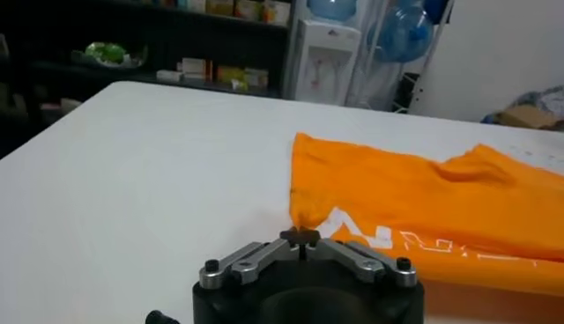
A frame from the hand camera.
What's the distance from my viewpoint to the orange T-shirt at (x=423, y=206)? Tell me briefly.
Approximately 37.2 centimeters.
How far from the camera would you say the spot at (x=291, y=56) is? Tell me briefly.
The depth is 172.7 centimeters.
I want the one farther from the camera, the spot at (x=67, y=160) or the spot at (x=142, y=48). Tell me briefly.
My answer is the spot at (x=142, y=48).
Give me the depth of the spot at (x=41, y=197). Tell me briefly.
I'd estimate 29.0 centimeters.
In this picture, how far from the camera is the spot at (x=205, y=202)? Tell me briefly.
32.1 centimeters from the camera.
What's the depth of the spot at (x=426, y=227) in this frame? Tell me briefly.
The spot at (x=426, y=227) sits about 32.8 centimeters away.
